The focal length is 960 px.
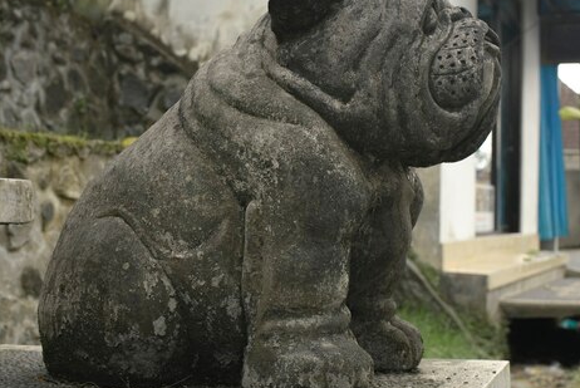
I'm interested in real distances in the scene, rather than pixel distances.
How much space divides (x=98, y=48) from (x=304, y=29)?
17.9 ft

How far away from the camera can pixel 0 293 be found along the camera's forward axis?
15.5ft

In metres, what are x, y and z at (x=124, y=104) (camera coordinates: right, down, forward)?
(-1.31, -0.71, 7.62)

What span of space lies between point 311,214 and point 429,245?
192 inches

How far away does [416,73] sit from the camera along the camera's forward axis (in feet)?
7.93

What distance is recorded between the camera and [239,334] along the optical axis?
8.01 ft

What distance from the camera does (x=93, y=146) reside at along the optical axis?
5290 millimetres

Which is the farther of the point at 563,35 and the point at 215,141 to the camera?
the point at 563,35

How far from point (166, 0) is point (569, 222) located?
9.62 m

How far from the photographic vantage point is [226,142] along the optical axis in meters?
2.40

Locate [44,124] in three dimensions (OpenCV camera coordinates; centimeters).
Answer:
(-178, -50, 697)

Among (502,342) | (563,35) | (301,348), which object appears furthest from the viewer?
(563,35)

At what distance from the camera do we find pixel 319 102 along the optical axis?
2386 mm

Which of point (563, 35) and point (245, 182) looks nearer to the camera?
point (245, 182)

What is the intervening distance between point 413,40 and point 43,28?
5.17 meters

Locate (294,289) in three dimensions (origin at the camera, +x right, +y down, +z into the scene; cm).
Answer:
(1, 23, 231)

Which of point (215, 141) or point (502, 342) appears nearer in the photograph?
point (215, 141)

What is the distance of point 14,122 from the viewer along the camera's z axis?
670cm

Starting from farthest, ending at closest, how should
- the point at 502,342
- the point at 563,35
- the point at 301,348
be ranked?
1. the point at 563,35
2. the point at 502,342
3. the point at 301,348

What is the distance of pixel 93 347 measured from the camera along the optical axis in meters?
2.46

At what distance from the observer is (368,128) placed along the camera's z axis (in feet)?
7.91

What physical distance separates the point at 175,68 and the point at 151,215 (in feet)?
17.4

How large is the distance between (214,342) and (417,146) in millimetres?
727
